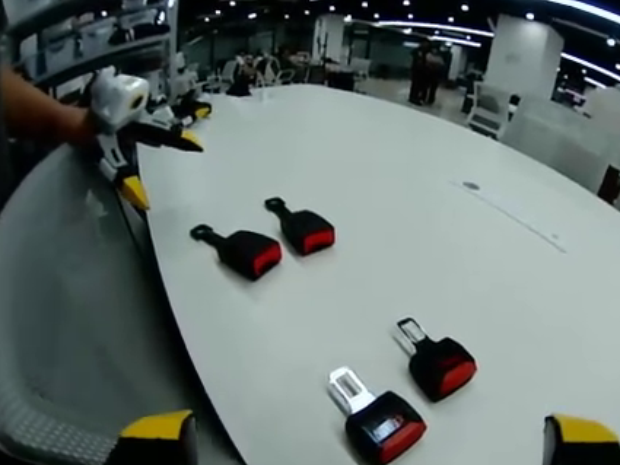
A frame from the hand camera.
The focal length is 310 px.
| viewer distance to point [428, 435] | 7.8in |
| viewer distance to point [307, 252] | 15.2in |
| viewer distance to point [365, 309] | 12.4in |
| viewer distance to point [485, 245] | 16.7in |
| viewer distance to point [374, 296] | 13.1in |
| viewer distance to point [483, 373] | 9.6in |
